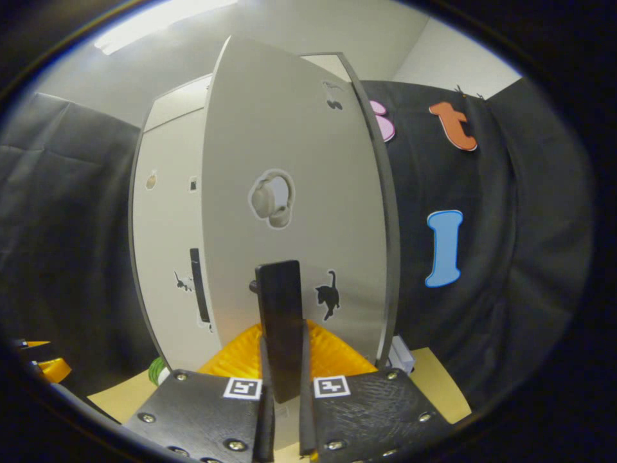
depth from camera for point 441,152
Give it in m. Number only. 0.589
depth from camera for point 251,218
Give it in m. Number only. 0.154
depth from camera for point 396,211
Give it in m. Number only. 0.280
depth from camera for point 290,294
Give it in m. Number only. 0.120
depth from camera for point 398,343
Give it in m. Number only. 0.487
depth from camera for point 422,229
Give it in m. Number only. 0.625
